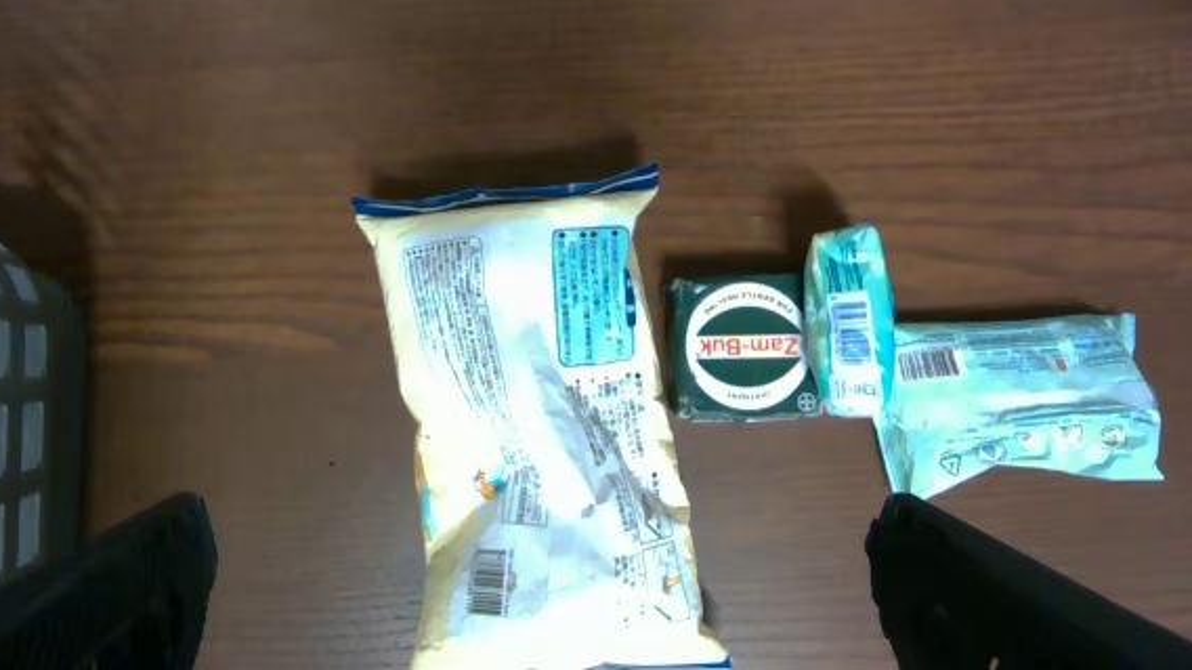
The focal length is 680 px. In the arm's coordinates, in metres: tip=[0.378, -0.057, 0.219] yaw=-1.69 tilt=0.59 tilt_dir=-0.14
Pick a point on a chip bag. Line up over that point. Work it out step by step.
Chip bag: pixel (542, 437)
Where the gripper would land: (525, 436)
Gap right in the picture ≈ 0.007 m
Gap up in the picture ≈ 0.000 m
Picture right, in the arm's axes = (cos(yaw), sin(yaw)) = (cos(-1.69), sin(-1.69)) = (-0.119, -0.993)
Picture up, in the arm's axes = (-sin(yaw), cos(yaw)) = (0.993, -0.119)
Move = gap right × picture right + gap up × picture up = 0.007 × (-0.119, -0.993) + 0.000 × (0.993, -0.119) = (-0.001, -0.007) m
Target = tip + move = (0.378, -0.057) + (-0.001, -0.007) = (0.377, -0.064) m
Length of the move = √((-0.001)² + (-0.007)²) = 0.007 m
Lined up before moving (within 0.02 m)? 0.007 < 0.02, so yes
